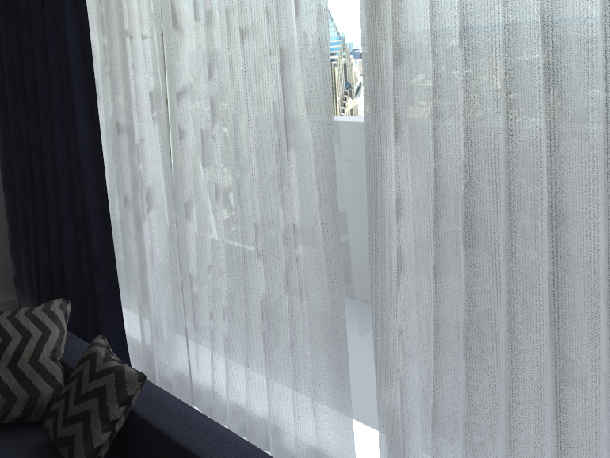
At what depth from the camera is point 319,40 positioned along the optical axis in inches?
93.8

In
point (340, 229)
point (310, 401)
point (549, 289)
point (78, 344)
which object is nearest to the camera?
point (549, 289)

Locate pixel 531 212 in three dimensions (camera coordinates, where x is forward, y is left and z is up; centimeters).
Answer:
(192, -61, 5)

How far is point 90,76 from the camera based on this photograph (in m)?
3.61

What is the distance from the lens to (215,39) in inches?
111

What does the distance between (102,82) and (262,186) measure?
141cm

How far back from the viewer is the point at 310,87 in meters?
2.47

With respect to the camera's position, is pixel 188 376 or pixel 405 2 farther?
pixel 188 376

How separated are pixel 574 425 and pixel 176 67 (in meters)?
2.04

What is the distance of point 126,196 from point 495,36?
2.29 meters

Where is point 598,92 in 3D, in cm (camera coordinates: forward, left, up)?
(172, -72, 33)

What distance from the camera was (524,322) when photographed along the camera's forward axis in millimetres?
1993

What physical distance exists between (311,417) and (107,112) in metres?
1.93

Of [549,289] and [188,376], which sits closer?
[549,289]

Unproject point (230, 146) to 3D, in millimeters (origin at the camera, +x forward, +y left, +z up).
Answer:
(2938, 314, 346)

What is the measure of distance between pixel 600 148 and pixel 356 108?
3.12ft

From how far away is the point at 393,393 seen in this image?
2.45 m

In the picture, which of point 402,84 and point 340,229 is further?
point 340,229

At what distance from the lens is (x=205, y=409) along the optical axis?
3.48m

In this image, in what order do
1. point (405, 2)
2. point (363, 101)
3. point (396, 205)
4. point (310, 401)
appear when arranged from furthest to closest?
point (310, 401), point (363, 101), point (396, 205), point (405, 2)

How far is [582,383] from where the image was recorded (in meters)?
1.91

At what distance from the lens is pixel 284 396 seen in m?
2.99

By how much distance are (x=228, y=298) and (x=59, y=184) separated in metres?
1.55
